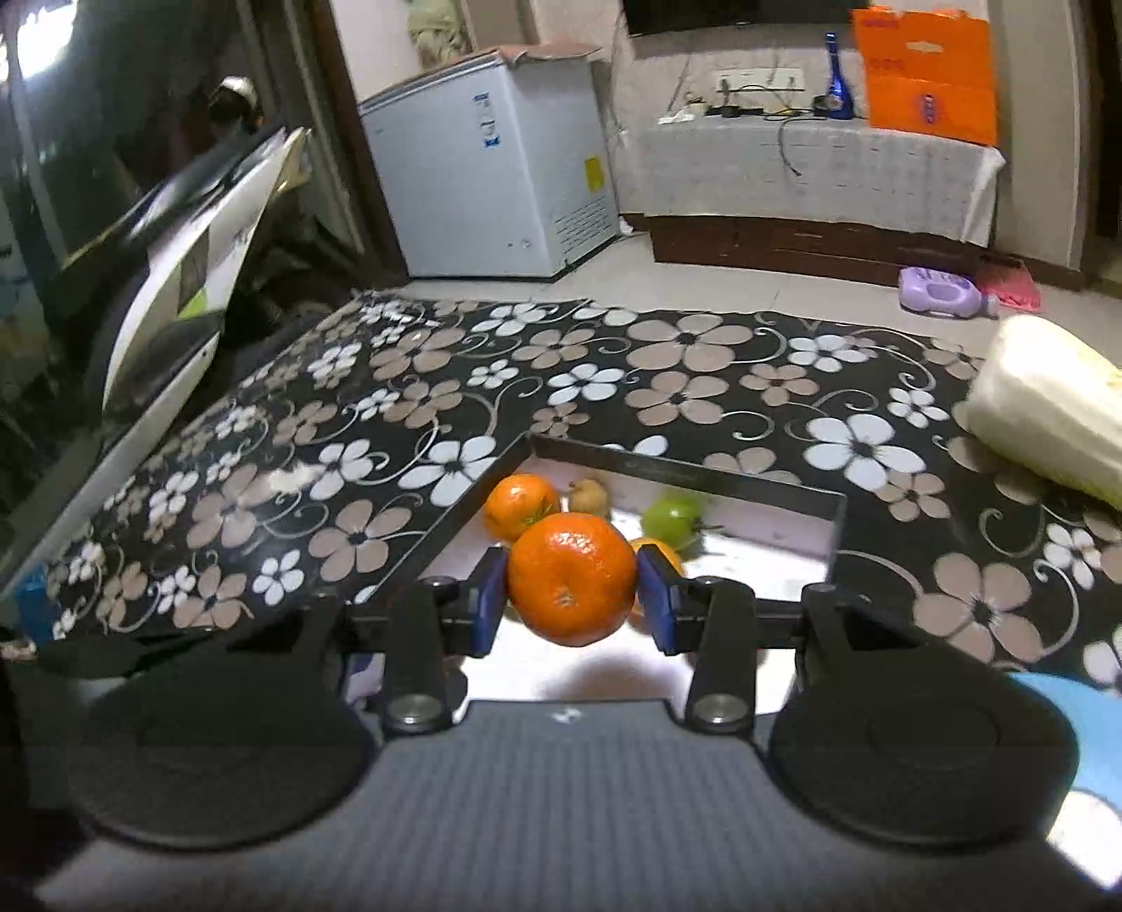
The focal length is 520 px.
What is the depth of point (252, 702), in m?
0.049
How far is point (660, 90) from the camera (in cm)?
174.0
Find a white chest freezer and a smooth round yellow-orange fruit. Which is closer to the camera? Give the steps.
White chest freezer: pixel (489, 150), depth ≈ 160.9 cm
Smooth round yellow-orange fruit: pixel (570, 568), depth ≈ 12.7 cm
Depths: 12.7 < 160.9
Answer: smooth round yellow-orange fruit
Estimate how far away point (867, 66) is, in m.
1.014
